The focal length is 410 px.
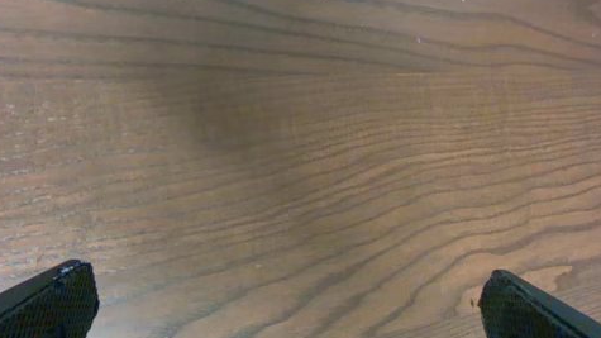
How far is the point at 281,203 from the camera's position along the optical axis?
0.28 m

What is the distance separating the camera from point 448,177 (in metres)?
0.33

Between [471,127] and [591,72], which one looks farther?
[591,72]

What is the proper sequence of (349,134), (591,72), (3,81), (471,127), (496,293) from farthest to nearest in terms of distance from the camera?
(591,72)
(471,127)
(349,134)
(3,81)
(496,293)

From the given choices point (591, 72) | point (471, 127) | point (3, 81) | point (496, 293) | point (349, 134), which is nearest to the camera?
point (496, 293)

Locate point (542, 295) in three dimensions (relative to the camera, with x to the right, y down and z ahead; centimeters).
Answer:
(4.6, 2.4, 8.1)

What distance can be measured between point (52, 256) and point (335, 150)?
0.19m

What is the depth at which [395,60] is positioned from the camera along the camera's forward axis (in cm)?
33.0

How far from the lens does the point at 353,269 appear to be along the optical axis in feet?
0.97

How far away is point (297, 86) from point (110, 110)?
12.9 centimetres

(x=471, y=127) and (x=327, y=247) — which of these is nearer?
(x=327, y=247)

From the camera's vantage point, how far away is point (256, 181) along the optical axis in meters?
0.28

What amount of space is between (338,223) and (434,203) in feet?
0.28

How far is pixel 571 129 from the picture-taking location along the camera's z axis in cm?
38.6

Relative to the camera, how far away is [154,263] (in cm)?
25.2

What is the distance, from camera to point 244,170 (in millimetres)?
278

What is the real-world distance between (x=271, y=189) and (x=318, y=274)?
0.07 m

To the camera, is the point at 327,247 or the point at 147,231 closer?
the point at 147,231

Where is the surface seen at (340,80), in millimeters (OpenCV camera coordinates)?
(31, -68, 311)

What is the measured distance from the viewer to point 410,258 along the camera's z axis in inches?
12.27

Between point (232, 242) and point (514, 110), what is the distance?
271mm

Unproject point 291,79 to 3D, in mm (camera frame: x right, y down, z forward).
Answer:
(-7, -66, 298)

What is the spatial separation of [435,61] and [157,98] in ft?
0.74
